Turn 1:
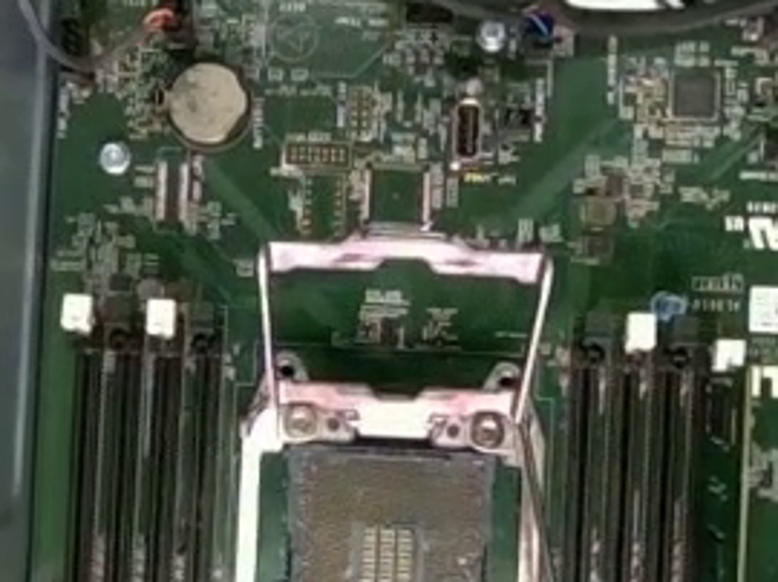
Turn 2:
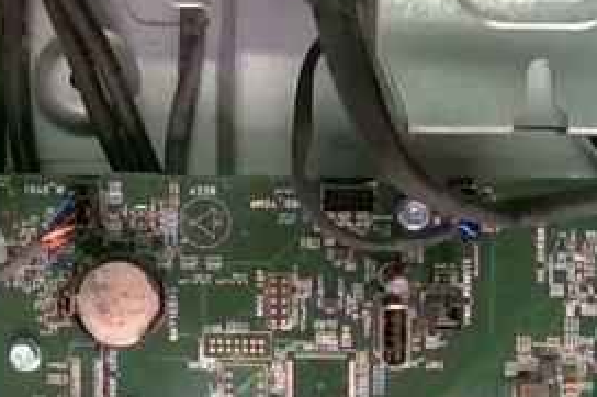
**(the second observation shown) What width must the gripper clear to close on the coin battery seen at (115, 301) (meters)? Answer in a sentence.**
The real width of the coin battery seen at (115, 301) is roughly 0.022 m.

